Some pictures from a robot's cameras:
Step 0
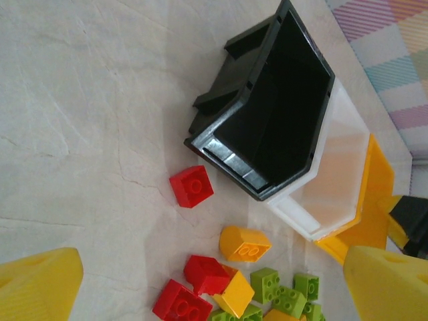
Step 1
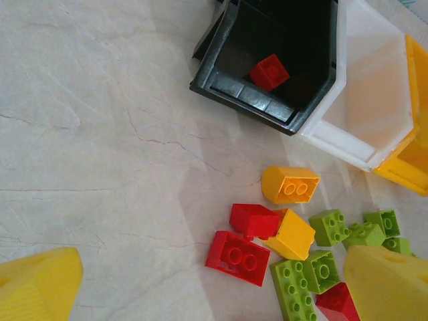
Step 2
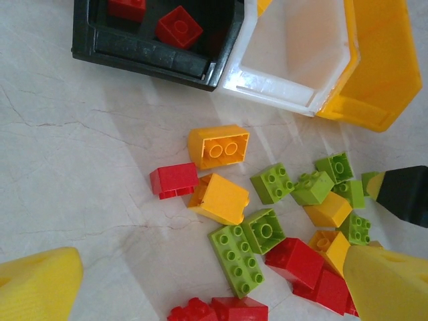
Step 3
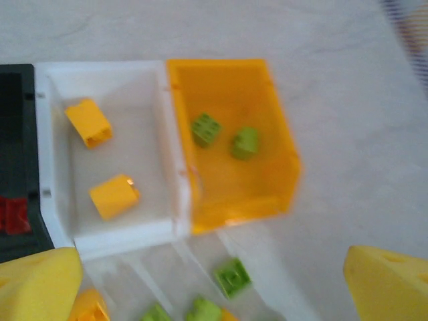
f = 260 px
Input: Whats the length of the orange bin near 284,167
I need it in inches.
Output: Maybe 7.0 inches.
